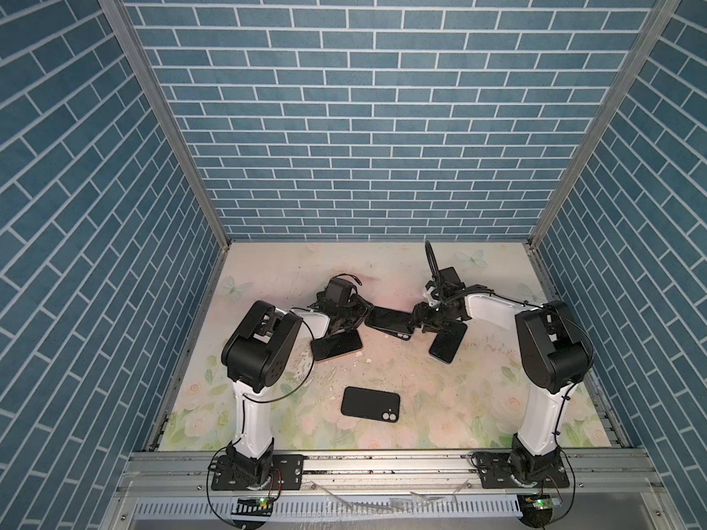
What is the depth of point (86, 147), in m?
0.65
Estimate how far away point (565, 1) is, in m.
0.72
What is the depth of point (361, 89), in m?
0.85
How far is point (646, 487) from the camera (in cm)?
74.4
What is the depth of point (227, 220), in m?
1.20
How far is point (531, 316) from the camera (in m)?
0.55
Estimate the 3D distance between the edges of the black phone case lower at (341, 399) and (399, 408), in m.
0.15
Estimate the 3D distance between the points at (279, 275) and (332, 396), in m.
0.47
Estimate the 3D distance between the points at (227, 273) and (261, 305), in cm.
63.6
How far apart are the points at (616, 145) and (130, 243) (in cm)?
126.6
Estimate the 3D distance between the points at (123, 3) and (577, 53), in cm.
105.7
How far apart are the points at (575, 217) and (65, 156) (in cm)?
130.2
